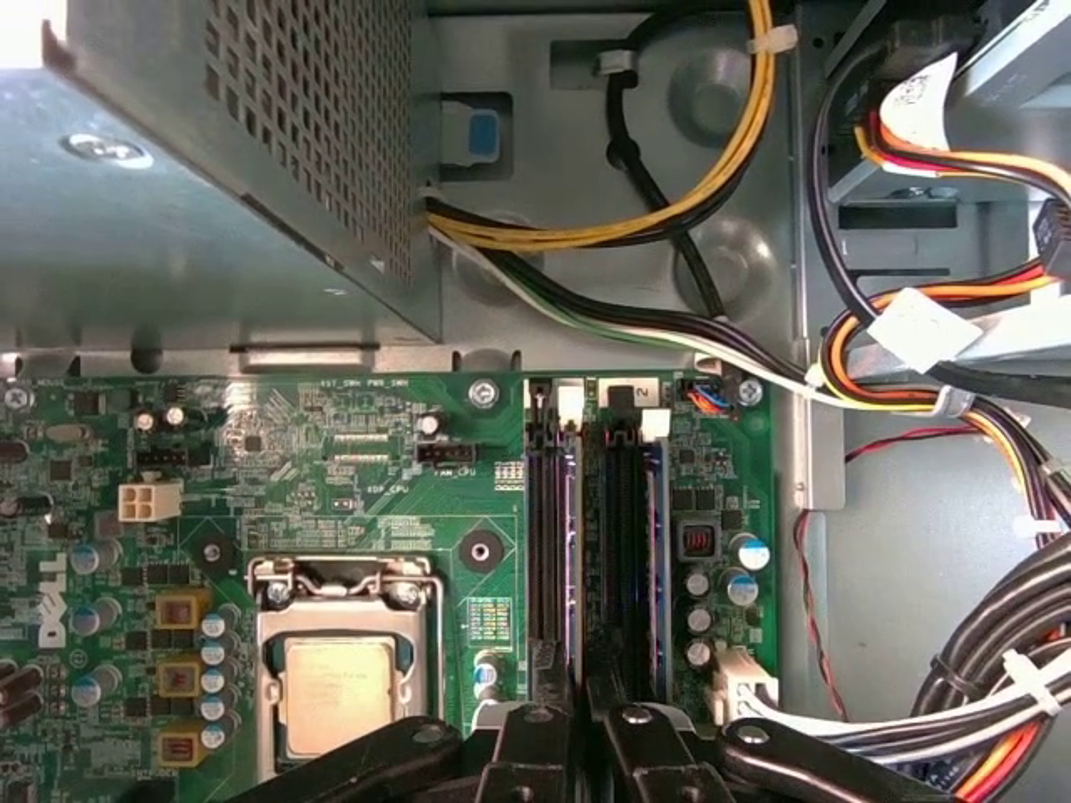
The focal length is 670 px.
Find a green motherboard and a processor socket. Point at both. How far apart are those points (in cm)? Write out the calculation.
Green motherboard: at (335, 450), depth ≈ 18.4 cm
Processor socket: at (345, 685), depth ≈ 17.6 cm
Gap in the image plane ≈ 6.2 cm
Depth gap = 18.4 - 17.6 = 0.8 cm
Straight-line distance = sqrt(gap in the image plane^2 + depth gap^2) = sqrt(6.2^2 + 0.8^2) = 6.3 cm
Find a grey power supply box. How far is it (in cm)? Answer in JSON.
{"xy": [201, 168], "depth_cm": 6.1}
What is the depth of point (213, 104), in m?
0.06
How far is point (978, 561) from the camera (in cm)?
19.5
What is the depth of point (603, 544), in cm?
16.9
